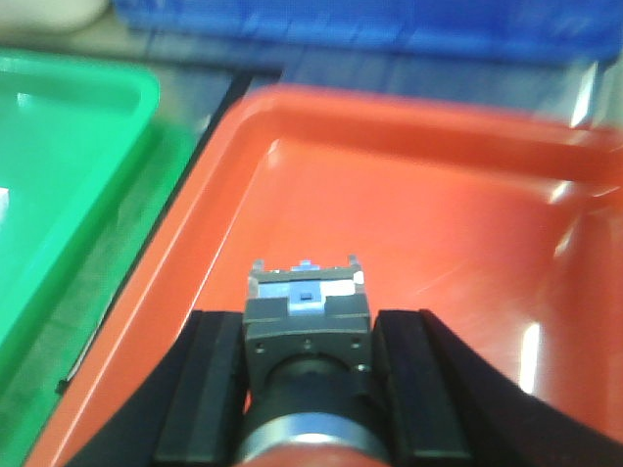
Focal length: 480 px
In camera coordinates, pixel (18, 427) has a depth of 26.4cm.
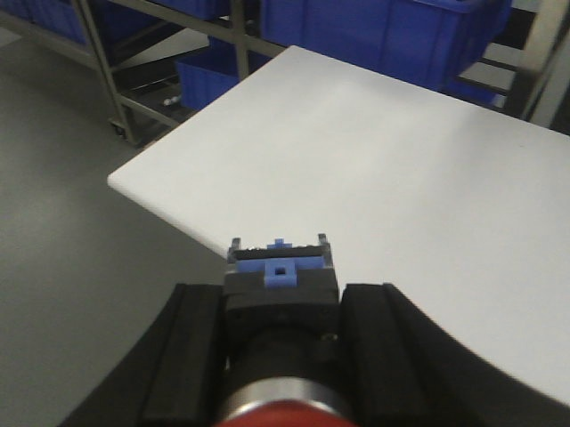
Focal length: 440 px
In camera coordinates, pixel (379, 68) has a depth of 90.2cm.
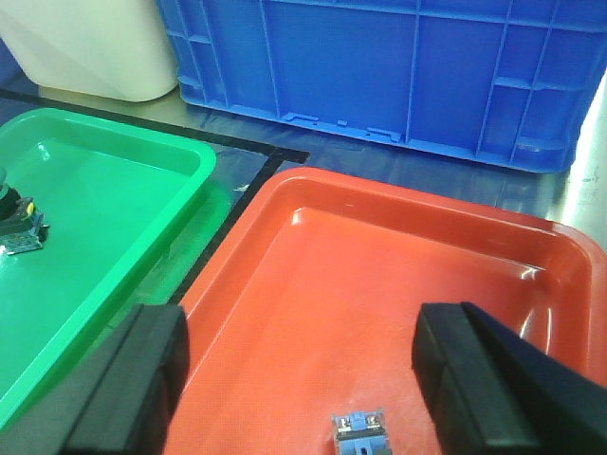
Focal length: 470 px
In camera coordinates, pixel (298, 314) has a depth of 34.2cm.
